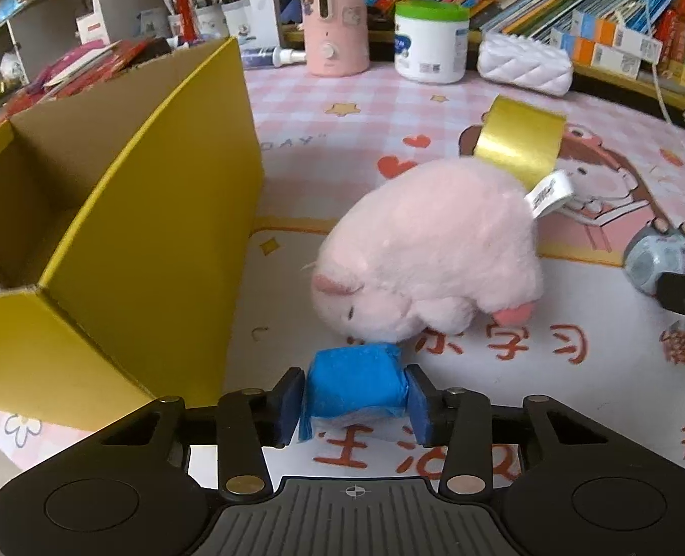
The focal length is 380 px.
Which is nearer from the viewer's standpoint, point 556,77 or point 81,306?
point 81,306

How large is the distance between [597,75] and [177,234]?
0.583 metres

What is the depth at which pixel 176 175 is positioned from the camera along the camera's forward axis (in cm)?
13.9

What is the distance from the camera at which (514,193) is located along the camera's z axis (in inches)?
5.24

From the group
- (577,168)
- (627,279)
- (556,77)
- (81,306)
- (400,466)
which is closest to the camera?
(81,306)

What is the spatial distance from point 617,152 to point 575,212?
0.506 feet

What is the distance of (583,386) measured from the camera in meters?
0.159

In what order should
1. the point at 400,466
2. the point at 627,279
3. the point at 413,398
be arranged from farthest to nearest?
1. the point at 627,279
2. the point at 400,466
3. the point at 413,398

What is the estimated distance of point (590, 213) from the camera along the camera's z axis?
24.3 centimetres

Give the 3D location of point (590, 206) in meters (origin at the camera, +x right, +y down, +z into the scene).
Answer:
(0.196, -0.058, 0.248)

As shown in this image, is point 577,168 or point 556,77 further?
point 556,77

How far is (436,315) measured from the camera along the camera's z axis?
5.87 inches

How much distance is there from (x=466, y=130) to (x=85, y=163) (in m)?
0.350

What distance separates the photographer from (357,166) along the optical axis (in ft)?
0.954

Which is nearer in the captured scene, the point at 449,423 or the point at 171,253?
the point at 449,423

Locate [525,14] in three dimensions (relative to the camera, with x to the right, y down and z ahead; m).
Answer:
(0.272, -0.403, 0.417)

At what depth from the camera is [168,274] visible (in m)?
0.132

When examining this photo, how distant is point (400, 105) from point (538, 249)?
23.0 cm

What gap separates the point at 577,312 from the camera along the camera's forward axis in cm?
18.8

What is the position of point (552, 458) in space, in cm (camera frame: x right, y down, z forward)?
(4.2, 3.7, 6.1)

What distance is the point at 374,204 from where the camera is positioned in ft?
0.503

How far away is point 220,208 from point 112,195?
9.6cm

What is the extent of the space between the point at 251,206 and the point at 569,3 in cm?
56.2
